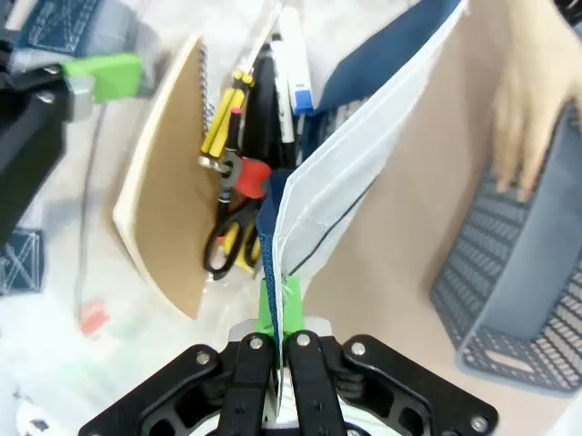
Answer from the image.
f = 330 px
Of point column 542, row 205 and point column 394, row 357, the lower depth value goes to point column 394, row 357.
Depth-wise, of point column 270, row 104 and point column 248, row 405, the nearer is point column 248, row 405.
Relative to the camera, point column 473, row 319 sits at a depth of 9.4in.
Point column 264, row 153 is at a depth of 10.0in.
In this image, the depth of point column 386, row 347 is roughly 3.9in.
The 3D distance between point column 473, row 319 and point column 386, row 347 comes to 7.6in.
